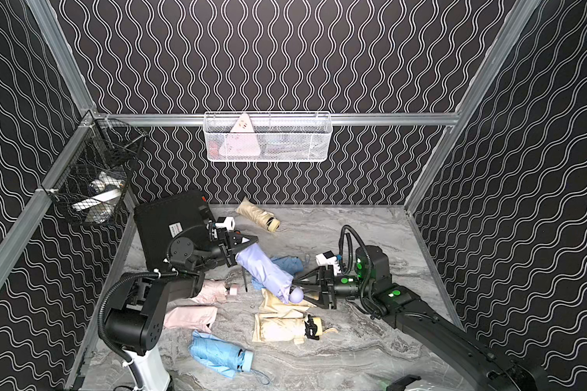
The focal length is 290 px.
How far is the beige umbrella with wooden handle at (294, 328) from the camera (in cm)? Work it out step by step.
Endpoints: (253, 328), (335, 328)
True span ≈ 25.1 cm
Span in the image = 335 - 253 = 82 px
Depth = focal length · true span / span in the image = 290 · 25.1 / 82 = 88.8 cm
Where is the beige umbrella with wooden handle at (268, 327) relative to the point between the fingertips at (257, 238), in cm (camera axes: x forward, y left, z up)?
6.9, -3.3, -26.3
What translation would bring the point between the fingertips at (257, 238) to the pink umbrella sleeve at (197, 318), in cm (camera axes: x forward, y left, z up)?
8.5, 18.0, -24.0
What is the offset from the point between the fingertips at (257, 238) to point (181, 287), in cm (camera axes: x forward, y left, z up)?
-12.6, 17.3, -11.1
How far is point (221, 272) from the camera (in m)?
1.028
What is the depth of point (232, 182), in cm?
119.2
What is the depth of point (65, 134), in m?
0.841
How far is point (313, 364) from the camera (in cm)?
83.5
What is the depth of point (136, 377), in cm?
56.7
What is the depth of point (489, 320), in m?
0.825
